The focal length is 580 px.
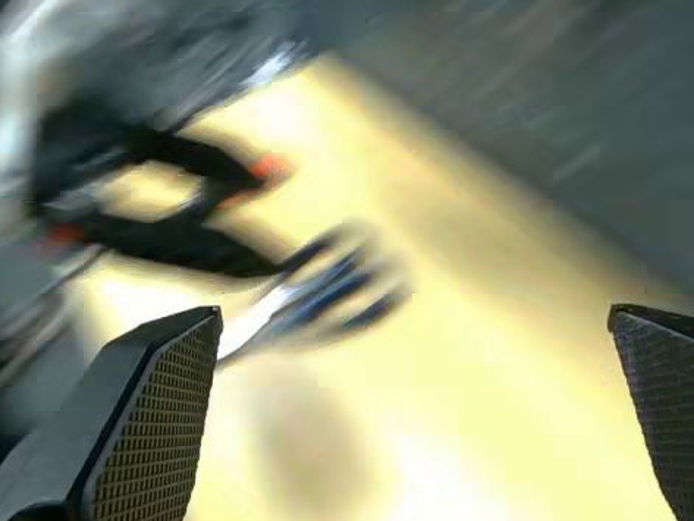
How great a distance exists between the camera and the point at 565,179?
0.336m

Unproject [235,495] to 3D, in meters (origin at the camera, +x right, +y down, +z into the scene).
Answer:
(-0.058, 0.123, 0.301)

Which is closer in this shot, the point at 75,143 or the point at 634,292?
the point at 75,143

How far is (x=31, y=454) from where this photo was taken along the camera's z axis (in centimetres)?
6.2

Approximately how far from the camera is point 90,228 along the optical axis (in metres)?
0.211

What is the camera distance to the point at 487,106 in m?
0.369

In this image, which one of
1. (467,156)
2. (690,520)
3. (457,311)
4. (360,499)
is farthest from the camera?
(467,156)

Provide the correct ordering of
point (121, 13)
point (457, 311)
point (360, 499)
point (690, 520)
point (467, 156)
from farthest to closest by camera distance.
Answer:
point (467, 156) → point (457, 311) → point (360, 499) → point (121, 13) → point (690, 520)

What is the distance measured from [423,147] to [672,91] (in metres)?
0.241

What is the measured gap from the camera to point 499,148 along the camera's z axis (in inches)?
15.01

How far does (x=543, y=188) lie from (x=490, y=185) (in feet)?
0.192

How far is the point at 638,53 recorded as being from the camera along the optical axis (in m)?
0.247

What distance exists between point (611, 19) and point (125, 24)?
201mm

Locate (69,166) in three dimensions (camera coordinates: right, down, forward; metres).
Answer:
(-0.097, -0.033, 0.203)

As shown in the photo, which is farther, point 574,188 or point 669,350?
point 574,188

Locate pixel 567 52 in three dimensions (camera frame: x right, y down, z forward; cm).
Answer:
(10.9, -10.3, 28.4)

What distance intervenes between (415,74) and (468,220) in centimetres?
11.8

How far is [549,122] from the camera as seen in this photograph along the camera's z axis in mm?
324

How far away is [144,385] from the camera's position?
7.1cm

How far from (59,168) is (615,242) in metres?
0.282

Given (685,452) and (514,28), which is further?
(514,28)

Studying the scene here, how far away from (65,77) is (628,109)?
0.779 ft

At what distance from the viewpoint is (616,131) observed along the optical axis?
0.282 m
